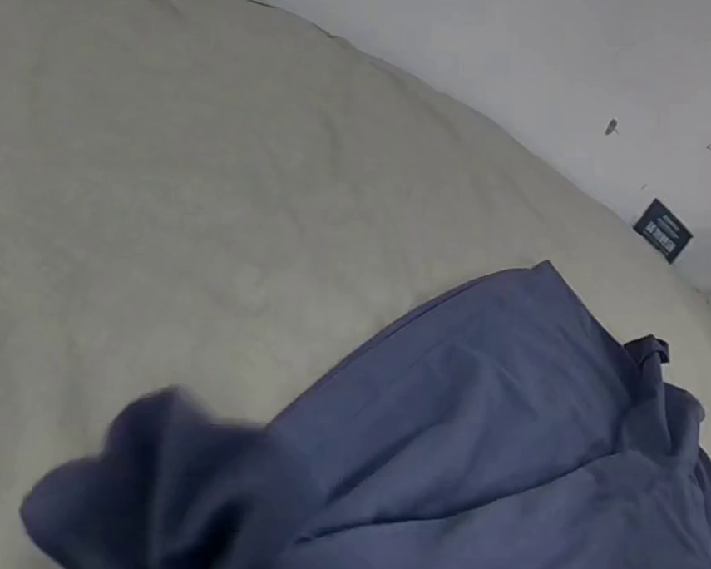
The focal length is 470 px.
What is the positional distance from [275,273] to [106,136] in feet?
0.489

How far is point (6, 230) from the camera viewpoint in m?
0.179

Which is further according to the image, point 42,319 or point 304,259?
point 304,259

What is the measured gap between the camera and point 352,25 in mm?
1043

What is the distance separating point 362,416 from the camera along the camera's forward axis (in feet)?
0.681

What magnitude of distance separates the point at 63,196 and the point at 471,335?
0.247 meters

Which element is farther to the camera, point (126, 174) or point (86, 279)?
point (126, 174)

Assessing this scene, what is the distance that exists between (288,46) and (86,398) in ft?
2.162

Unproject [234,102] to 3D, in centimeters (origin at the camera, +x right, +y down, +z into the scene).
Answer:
(-9.6, -16.1, 39.0)

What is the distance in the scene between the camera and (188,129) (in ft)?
1.045

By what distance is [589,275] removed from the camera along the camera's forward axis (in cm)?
55.4

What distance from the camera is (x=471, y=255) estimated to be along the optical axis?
1.274 ft

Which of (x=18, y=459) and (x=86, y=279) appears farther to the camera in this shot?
(x=86, y=279)

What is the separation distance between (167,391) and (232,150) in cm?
20.8

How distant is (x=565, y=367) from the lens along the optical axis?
0.328 meters

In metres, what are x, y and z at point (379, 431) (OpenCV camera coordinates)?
(0.012, 0.065, 0.208)

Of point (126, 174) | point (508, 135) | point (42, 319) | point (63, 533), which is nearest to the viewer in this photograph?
point (63, 533)

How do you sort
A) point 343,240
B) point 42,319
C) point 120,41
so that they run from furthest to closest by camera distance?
point 120,41 > point 343,240 > point 42,319

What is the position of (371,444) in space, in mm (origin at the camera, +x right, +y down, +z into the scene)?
(9, 69, 201)

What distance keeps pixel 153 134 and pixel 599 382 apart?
37.1 centimetres

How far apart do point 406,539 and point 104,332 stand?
0.151 meters

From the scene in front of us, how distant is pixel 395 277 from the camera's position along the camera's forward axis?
0.301 metres

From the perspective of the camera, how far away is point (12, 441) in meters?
0.120
